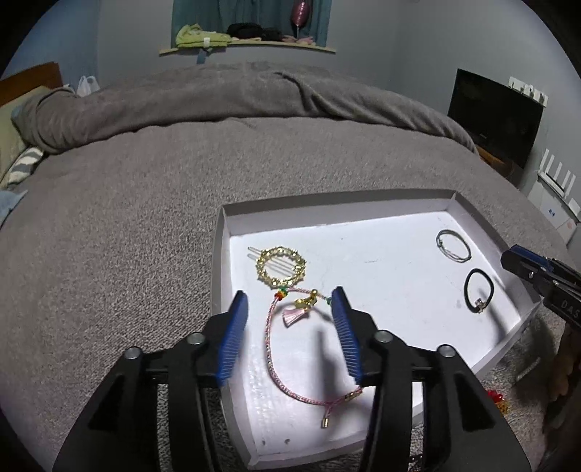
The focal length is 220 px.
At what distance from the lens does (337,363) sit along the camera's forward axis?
12.8 cm

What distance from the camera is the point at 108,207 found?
0.734ft

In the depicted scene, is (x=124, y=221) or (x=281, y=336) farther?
(x=124, y=221)

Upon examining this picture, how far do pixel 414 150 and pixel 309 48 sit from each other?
1.929 meters

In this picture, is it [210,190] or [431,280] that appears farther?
[210,190]

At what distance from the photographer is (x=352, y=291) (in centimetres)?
16.9

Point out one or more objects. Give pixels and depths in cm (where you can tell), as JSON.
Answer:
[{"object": "gold ring-shaped hair clip", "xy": [281, 267]}, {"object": "silver bangle", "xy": [453, 250]}, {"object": "black TV", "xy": [494, 120]}, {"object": "black hair tie", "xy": [479, 290]}, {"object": "grey blanket", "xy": [127, 225], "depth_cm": 20.3}, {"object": "white tray", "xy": [429, 208], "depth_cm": 24.4}]

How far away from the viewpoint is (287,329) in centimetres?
14.5

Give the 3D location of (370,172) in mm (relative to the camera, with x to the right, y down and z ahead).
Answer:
(124, -104, 319)

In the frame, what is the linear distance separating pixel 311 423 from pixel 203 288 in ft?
0.412

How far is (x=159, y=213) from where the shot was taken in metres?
0.223

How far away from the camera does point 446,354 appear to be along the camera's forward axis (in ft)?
0.200

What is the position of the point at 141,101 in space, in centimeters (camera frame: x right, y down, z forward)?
(-41.8, -38.6, 43.1)

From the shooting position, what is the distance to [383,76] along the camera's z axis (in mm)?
1785

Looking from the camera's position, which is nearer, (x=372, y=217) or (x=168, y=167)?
(x=372, y=217)

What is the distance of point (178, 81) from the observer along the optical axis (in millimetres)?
561

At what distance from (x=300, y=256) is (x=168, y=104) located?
1.836 ft

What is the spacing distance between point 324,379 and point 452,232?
0.228 m
